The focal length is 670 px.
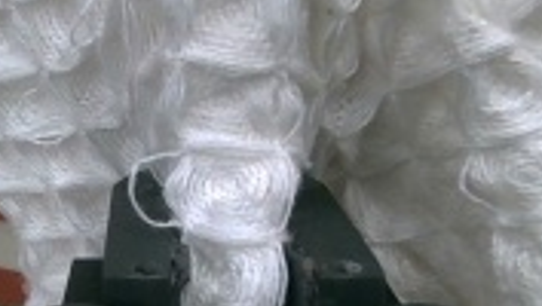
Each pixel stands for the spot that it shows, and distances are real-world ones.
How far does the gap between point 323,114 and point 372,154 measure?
0.038 ft

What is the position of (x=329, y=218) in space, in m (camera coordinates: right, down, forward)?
(0.007, 0.009, 0.089)

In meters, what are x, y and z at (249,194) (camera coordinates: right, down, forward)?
(-0.003, 0.005, 0.082)

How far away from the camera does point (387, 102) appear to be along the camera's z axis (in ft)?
0.315

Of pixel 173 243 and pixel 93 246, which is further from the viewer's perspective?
pixel 93 246

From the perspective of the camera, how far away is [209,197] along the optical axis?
8.1 cm

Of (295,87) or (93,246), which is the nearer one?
(295,87)

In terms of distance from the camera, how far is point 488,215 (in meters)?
0.095

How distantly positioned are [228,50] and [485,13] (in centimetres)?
3.3

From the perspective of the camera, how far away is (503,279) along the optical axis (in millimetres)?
98

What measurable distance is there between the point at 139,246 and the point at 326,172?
0.120 feet

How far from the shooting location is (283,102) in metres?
0.083

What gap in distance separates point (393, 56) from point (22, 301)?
0.356 feet

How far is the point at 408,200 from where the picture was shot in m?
0.102

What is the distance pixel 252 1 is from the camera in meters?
0.077

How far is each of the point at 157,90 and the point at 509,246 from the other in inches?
2.05

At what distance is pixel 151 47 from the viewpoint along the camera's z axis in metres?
0.083

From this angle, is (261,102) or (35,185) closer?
(261,102)

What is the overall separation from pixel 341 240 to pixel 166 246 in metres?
0.021

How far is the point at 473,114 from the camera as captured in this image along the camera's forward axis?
0.091 m

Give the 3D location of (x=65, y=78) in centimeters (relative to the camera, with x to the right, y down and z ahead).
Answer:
(-2.9, -1.1, 9.2)
